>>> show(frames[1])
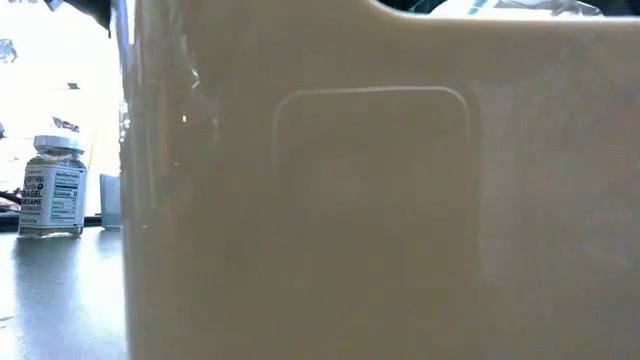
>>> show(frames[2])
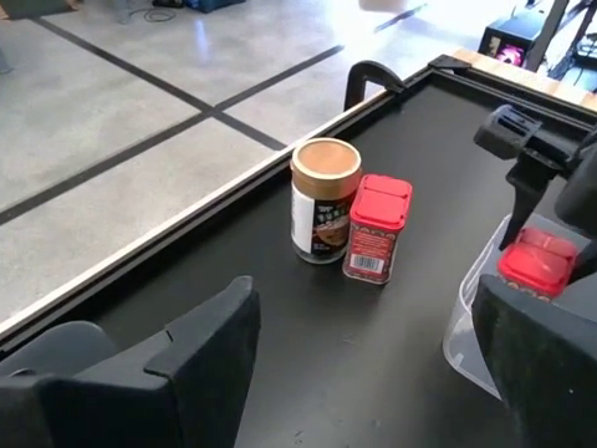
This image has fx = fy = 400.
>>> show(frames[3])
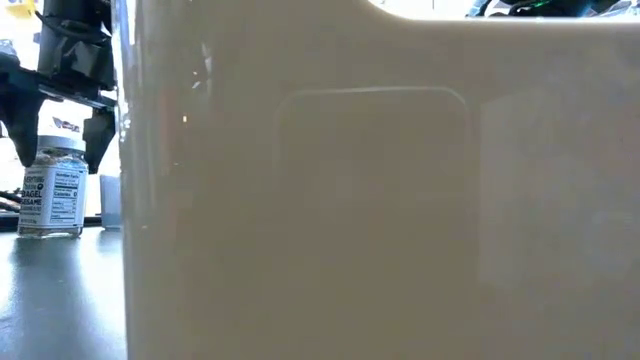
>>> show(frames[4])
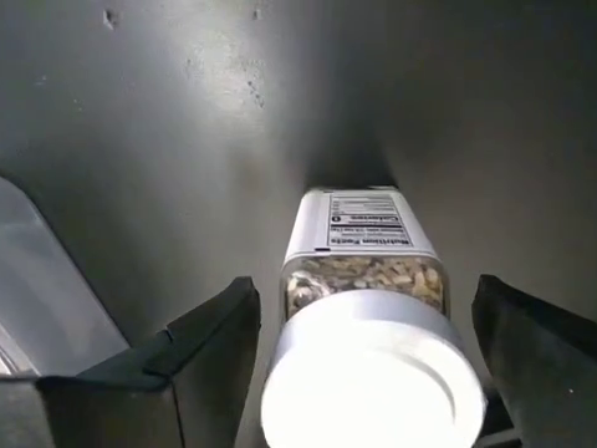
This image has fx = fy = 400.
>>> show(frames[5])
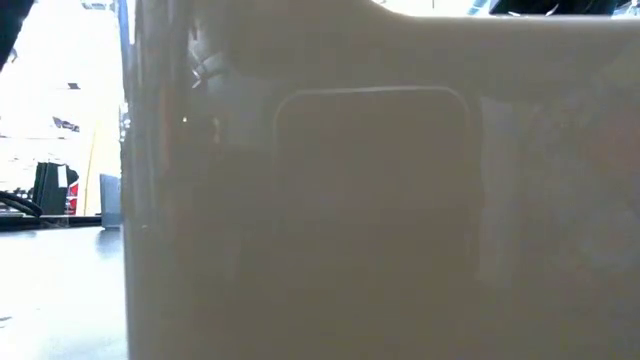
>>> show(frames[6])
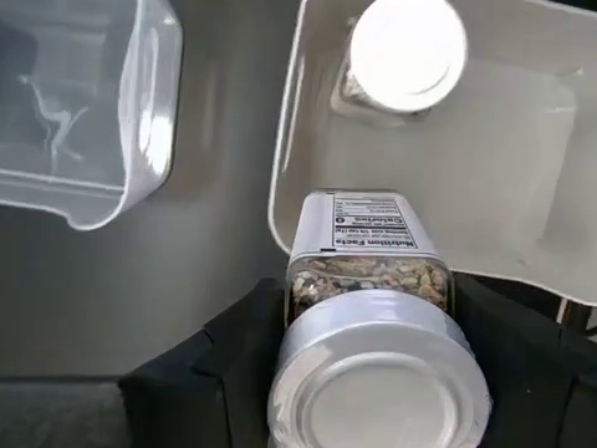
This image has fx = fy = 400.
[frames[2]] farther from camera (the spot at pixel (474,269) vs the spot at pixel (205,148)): the spot at pixel (205,148)
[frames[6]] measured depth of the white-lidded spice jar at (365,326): 74 mm
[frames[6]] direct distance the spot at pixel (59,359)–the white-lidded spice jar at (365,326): 288 mm
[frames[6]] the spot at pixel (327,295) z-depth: 92 mm
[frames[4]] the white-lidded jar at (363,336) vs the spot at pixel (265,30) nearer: the white-lidded jar at (363,336)
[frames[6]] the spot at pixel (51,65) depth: 264 mm
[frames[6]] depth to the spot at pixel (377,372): 75 mm
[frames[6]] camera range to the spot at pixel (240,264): 281 mm
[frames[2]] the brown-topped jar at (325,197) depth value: 371 mm
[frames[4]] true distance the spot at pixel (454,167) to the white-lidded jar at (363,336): 125 mm
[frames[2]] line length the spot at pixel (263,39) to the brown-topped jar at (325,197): 3000 mm
